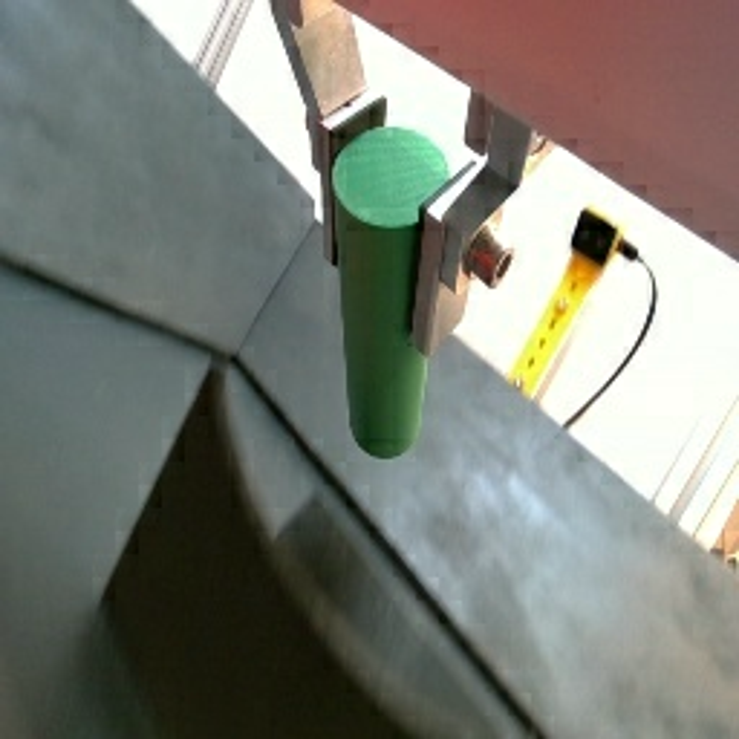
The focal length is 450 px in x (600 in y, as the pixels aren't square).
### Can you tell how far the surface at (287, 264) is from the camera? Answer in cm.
53.9

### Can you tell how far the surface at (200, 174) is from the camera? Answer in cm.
42.8

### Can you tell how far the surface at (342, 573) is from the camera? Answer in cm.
21.9

